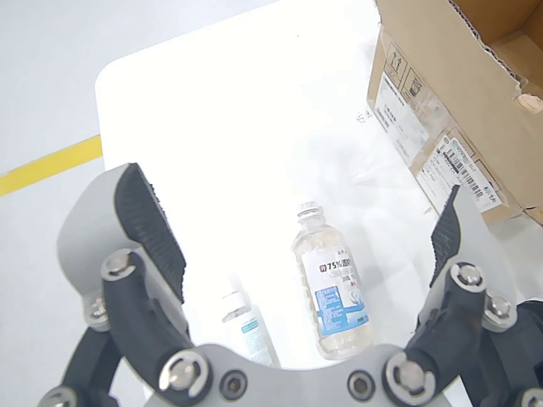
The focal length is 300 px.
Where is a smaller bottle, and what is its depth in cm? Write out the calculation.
Pixel: (243, 323)
Endpoints: (225, 331), (261, 318)
Apparent span = √((261 − 225)² + (331 − 318)²) = 38 px
Actual span ≈ 4.4 cm
Distance = focal length × actual span / apparent span = 300 × 4.4 / 38 = 34.7 cm
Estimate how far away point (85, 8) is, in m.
1.537
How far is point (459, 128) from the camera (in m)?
0.256
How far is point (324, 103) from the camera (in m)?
0.478
